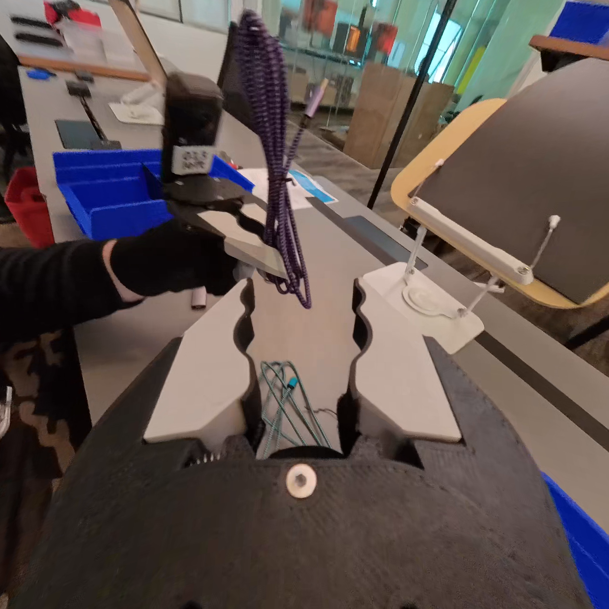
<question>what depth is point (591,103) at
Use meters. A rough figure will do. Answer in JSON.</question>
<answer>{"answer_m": 0.38}</answer>
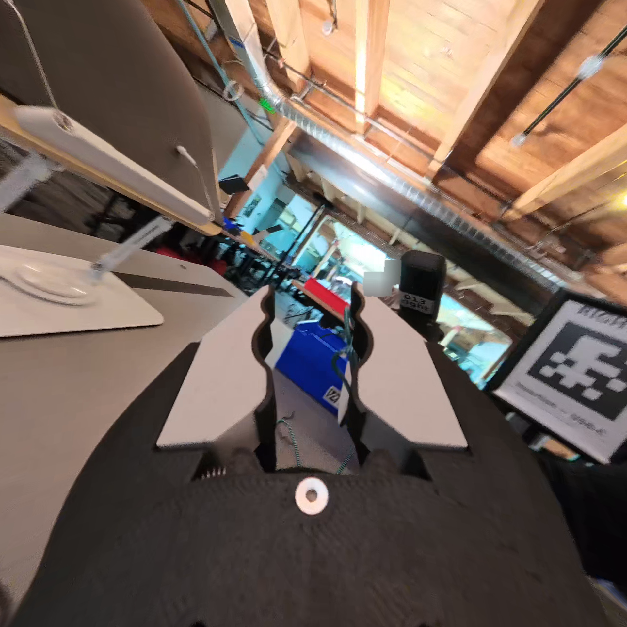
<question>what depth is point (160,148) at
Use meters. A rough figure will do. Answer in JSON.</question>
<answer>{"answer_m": 0.32}</answer>
